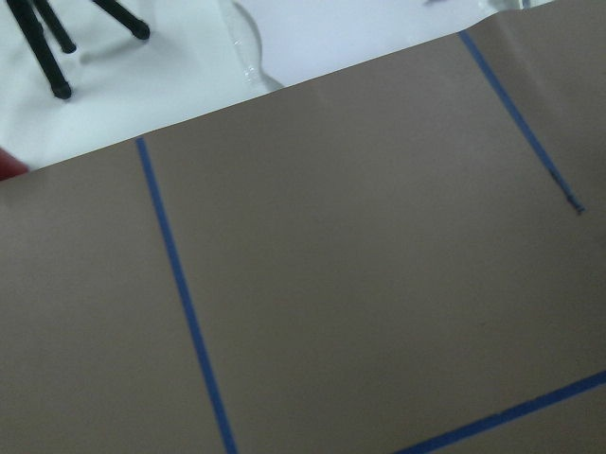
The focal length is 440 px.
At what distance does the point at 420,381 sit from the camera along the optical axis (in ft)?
1.307

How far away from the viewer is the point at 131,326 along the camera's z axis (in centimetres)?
42.6

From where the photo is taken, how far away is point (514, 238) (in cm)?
43.6

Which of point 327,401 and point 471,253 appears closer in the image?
point 327,401

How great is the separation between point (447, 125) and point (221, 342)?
329mm

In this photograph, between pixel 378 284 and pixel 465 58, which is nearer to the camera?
pixel 378 284

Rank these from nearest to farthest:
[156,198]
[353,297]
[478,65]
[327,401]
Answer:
1. [327,401]
2. [353,297]
3. [156,198]
4. [478,65]

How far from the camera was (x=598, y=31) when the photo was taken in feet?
1.680

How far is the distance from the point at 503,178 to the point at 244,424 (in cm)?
35.1

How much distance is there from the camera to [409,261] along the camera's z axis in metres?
0.434

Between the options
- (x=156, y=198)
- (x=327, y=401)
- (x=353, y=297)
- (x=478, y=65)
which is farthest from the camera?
(x=478, y=65)

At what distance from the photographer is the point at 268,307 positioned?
0.426 meters

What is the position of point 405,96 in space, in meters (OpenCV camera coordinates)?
(0.115, -0.149, 0.494)

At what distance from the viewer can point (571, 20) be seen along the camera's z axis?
519 millimetres

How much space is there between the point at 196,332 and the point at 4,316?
195mm

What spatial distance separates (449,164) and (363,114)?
0.108 m

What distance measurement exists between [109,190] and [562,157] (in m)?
0.482

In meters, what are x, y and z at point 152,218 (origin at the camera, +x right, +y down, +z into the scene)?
(-0.157, -0.011, 0.460)

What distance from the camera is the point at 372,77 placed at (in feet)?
1.654

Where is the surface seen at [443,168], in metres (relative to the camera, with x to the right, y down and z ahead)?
(0.147, -0.064, 0.464)

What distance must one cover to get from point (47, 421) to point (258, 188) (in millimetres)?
296

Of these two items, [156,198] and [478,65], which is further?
[478,65]

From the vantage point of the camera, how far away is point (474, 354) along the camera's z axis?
404 millimetres
